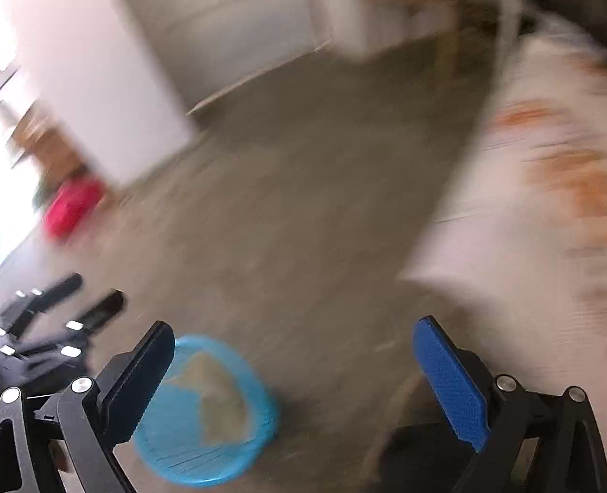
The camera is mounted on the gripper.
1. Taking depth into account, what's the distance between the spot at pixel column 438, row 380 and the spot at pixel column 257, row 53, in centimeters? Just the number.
145.5
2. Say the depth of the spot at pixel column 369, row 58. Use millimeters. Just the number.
1164
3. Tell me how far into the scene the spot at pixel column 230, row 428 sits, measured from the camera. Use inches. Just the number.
17.6
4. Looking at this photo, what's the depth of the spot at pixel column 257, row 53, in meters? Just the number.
1.160
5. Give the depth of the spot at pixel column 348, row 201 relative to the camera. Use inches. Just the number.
31.1
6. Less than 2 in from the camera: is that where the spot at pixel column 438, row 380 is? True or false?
False.
